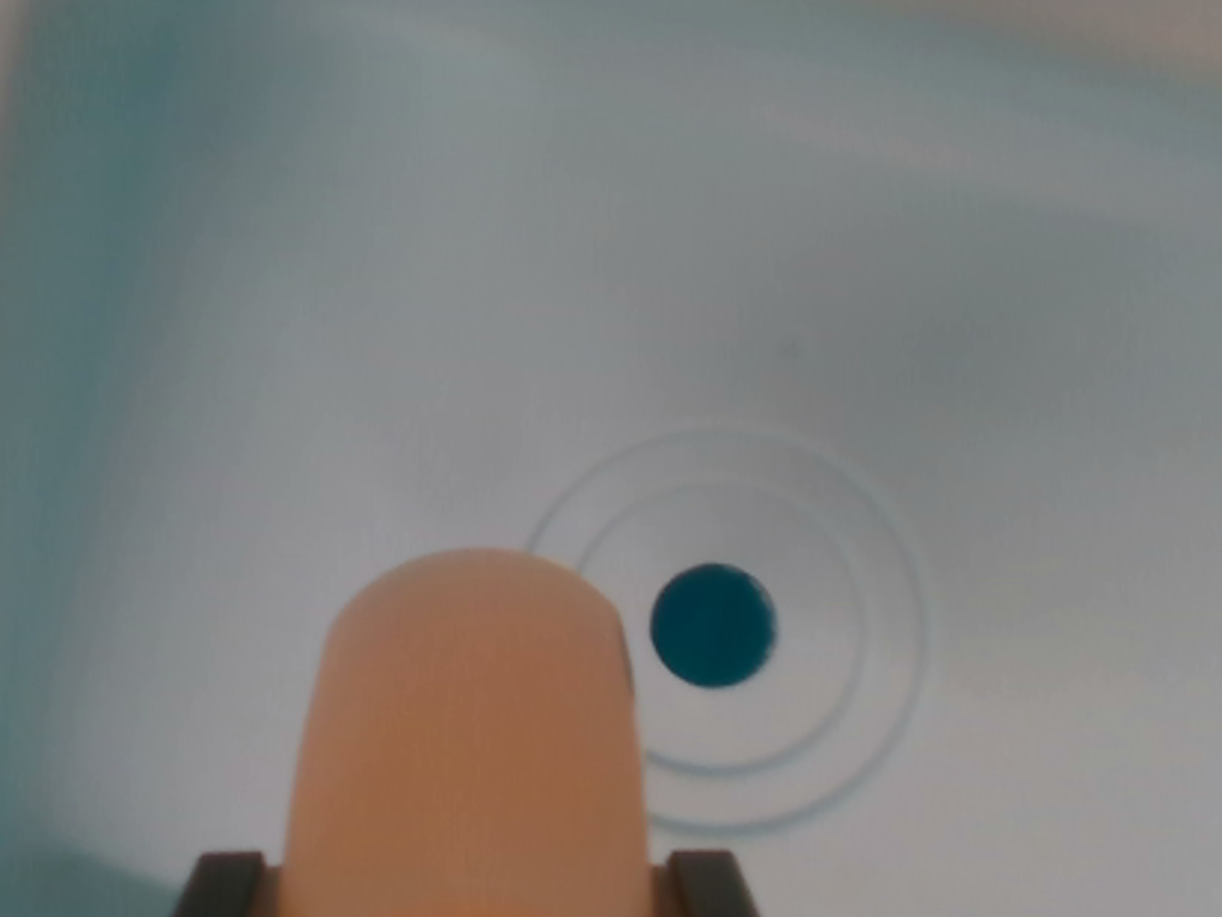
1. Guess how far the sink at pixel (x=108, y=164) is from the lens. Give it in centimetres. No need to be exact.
Close to 23 cm.
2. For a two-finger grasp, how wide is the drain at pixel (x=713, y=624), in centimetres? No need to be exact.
About 2 cm, judging by the image.
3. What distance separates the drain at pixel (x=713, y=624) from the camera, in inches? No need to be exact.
Roughly 10 in from the viewpoint.
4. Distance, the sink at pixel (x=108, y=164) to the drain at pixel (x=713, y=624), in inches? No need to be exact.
About 4 in apart.
